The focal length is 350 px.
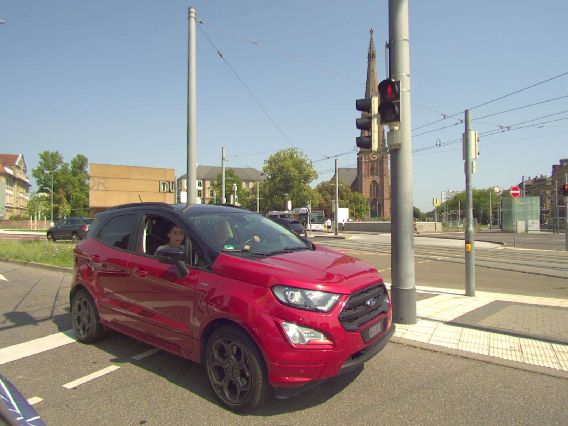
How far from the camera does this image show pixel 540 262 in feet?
39.0

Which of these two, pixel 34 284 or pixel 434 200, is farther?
pixel 434 200

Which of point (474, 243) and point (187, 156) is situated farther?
point (187, 156)

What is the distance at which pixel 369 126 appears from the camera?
5088 mm

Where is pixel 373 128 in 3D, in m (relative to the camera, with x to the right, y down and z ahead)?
(1.25, -1.15, 4.93)

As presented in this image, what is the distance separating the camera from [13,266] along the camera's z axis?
11.3 meters

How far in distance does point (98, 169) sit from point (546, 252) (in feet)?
134

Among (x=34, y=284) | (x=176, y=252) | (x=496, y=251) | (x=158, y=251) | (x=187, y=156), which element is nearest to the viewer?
(x=158, y=251)

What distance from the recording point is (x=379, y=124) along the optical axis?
4.99m

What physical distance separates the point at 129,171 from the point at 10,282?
35371mm

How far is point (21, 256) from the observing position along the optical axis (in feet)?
38.3

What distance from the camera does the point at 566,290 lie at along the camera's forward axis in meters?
7.27

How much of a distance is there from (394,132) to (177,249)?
10.6 ft

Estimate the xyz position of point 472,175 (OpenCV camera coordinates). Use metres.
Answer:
(3.57, -0.69, 6.71)

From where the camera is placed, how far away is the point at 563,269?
10.4m

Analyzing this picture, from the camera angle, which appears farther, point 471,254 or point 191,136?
point 191,136

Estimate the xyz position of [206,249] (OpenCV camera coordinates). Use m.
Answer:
(-1.02, 0.46, 4.63)

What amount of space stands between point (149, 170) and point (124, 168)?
108 inches

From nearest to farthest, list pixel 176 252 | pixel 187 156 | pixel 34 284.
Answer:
pixel 176 252, pixel 34 284, pixel 187 156

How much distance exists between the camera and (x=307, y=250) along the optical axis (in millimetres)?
3883

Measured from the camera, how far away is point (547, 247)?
1885 cm

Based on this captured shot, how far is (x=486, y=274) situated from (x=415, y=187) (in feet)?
20.4

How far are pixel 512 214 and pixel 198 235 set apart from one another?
46308mm
